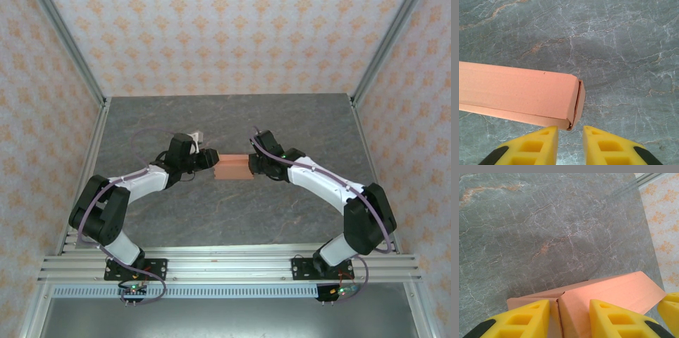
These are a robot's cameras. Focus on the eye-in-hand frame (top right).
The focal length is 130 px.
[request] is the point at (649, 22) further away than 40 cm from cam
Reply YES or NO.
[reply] NO
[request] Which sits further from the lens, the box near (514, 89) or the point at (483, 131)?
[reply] the point at (483, 131)
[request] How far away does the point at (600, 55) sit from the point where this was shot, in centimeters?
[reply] 21.3 cm
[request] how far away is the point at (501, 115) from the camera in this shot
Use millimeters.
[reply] 111 mm
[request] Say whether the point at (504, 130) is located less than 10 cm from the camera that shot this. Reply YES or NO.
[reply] NO
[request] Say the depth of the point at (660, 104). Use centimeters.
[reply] 19.0 cm
